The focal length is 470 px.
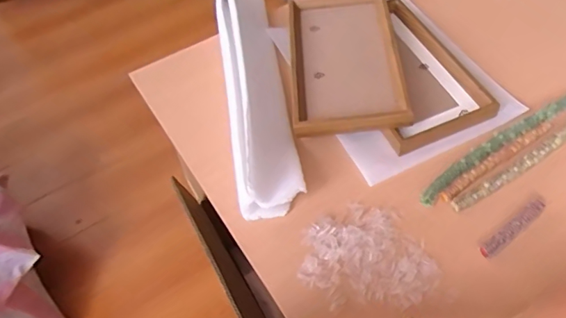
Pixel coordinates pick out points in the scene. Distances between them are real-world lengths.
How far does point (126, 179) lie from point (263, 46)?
41.26 inches

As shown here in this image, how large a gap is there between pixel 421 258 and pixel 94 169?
54.66 inches

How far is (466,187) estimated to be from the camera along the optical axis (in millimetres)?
528

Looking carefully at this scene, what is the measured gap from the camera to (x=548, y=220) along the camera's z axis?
0.487m

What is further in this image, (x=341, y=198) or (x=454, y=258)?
(x=341, y=198)

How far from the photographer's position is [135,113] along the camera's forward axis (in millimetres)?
1748

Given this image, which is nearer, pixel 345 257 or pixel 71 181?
pixel 345 257

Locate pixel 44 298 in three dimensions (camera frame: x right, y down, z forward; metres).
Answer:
(-0.588, 0.354, 1.233)

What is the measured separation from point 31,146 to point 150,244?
25.42 inches

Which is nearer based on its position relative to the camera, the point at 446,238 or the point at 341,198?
the point at 446,238

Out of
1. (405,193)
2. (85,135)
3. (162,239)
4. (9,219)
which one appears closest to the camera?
(405,193)

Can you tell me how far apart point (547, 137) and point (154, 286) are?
1.106m

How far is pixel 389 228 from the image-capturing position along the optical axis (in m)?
0.515

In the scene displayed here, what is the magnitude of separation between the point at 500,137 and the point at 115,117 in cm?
149.6

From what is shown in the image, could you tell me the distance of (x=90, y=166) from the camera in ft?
5.429

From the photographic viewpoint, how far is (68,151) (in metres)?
1.744

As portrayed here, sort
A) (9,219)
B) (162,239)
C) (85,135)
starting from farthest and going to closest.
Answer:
(85,135)
(162,239)
(9,219)

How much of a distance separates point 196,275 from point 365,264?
2.989 feet

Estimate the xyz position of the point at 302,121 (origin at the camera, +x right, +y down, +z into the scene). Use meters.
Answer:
(0.026, -0.044, 0.582)

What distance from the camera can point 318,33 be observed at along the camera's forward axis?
69.3cm

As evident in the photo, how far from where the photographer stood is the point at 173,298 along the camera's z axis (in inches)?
51.64

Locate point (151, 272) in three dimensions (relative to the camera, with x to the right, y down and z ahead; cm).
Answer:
(-36.2, 32.3, 135.7)

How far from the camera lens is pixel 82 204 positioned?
1532 millimetres
